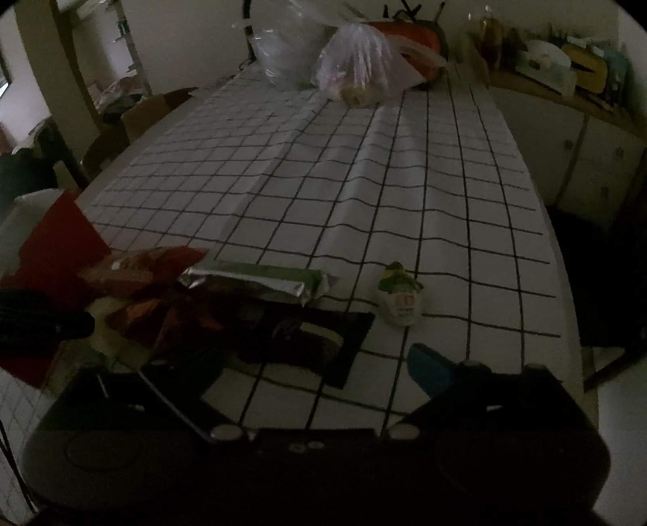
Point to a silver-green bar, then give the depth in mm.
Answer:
(259, 281), 206 mm

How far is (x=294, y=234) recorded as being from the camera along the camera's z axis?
29.0cm

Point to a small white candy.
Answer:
(400, 300)

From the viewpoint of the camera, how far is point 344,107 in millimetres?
477

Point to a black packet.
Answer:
(324, 340)

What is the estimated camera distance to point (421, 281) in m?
0.23

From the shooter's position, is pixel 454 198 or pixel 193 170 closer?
pixel 454 198

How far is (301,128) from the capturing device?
0.43 m

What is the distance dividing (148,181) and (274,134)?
0.720 feet

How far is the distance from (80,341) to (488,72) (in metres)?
0.86

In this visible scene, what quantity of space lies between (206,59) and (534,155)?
1.16 metres

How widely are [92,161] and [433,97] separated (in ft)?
2.92

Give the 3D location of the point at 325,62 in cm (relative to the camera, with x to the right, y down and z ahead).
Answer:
(1.5, -39.6, 46.3)

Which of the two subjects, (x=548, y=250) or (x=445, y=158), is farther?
(x=445, y=158)

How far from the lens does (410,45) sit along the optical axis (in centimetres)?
38.1

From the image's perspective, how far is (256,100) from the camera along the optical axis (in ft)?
1.87

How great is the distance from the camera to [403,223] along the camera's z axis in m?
0.28

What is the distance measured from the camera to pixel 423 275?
237 mm

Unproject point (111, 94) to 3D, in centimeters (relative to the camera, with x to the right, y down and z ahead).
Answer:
(-256.5, -224.4, 259.0)

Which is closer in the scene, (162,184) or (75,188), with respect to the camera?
(162,184)
